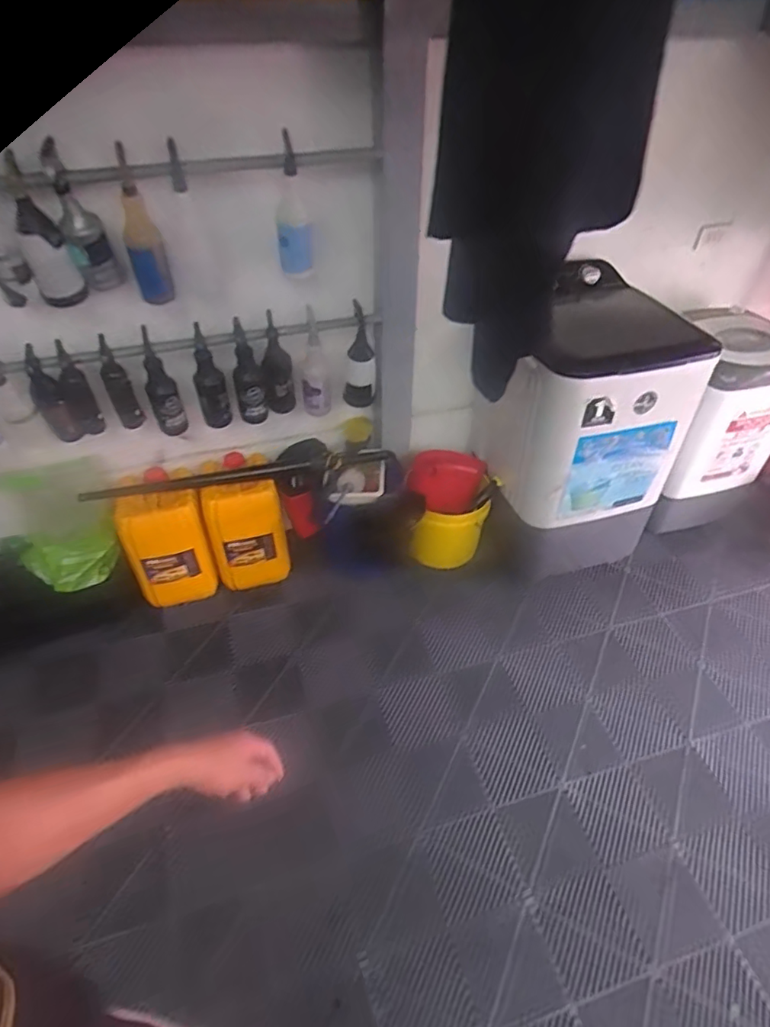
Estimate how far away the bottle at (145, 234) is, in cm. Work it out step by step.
Opposite edges: (115, 141), (164, 304)
Physical span: about 39.8 cm
Apparent span = sqrt((164 - 115)^2 + (304 - 141)^2) = 170 px
Focal length: about 560 px
Distance = focal length * physical span / apparent span = 560 * 39.8 / 170 = 131.1 cm
